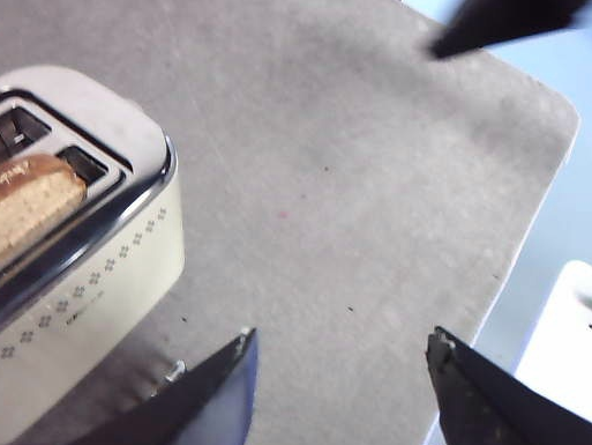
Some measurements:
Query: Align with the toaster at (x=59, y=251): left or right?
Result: Left.
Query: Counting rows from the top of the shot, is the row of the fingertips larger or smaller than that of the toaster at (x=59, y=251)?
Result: The row number is larger for the fingertips.
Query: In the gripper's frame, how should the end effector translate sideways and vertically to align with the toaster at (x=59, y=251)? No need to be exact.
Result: Go 7 in left and 2 in down.
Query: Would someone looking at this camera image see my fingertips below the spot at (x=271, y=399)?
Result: No.
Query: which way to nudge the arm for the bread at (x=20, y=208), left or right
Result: For the bread at (x=20, y=208), it's left.
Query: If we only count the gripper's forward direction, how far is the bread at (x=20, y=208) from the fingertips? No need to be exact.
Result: Approx. 7 in.
